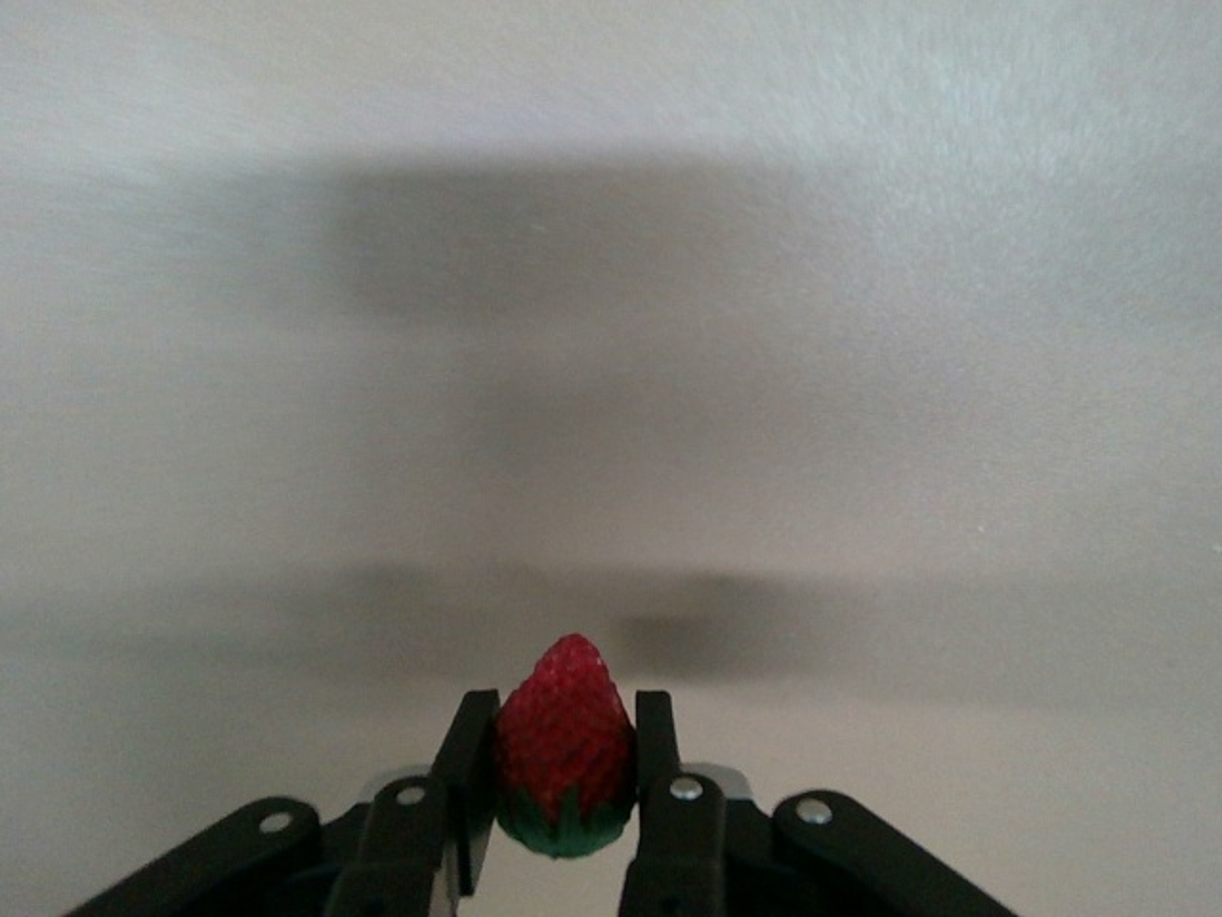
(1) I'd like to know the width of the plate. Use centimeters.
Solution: plate not found
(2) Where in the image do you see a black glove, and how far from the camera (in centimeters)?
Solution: can't see any black glove
